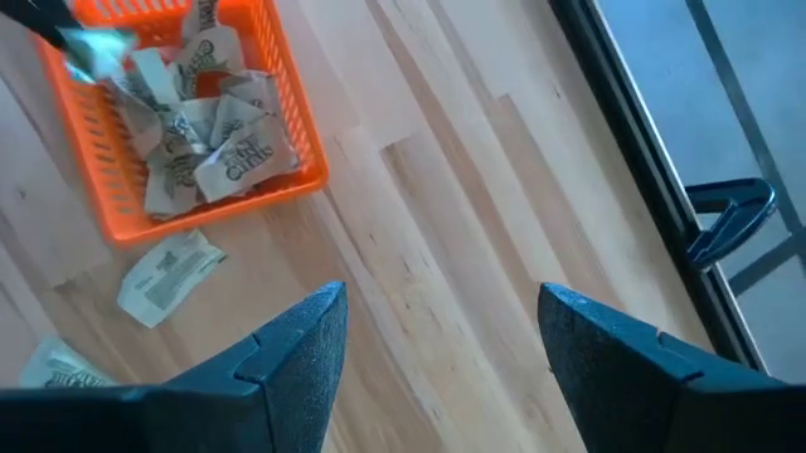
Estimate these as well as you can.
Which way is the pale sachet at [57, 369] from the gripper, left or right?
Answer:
left
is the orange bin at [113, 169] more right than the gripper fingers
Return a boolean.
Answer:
false
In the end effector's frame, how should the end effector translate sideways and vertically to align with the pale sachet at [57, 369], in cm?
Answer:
left 21.6 cm, down 10.4 cm
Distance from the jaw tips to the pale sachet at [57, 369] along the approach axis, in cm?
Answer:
about 9.5 cm
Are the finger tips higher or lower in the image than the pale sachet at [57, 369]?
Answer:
higher
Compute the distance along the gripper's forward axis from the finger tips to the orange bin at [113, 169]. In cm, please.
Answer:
about 11.8 cm
